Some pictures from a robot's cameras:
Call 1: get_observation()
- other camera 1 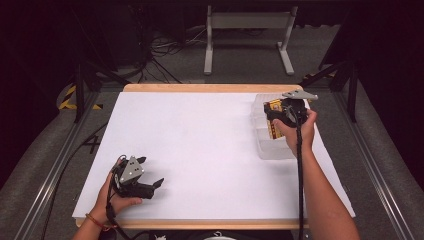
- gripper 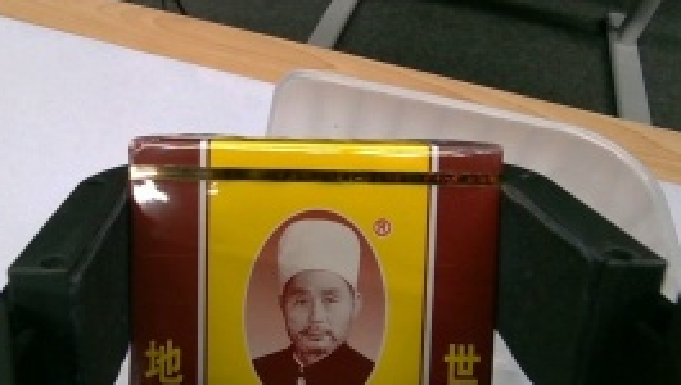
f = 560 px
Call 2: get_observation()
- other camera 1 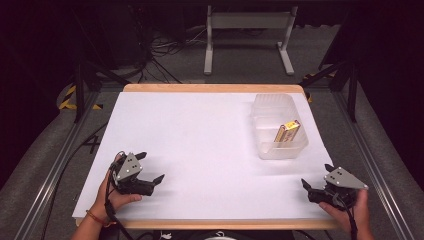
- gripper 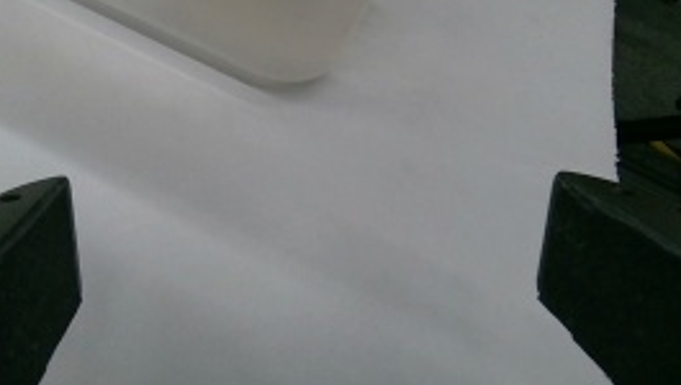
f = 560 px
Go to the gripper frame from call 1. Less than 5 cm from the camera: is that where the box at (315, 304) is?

No.

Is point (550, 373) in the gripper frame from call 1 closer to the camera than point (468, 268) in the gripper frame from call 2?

Yes.

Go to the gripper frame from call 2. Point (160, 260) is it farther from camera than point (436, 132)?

No.

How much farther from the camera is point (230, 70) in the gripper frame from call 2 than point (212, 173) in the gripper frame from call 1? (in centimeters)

10.4 cm.

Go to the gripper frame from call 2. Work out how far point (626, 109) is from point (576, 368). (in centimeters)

160.9 cm.

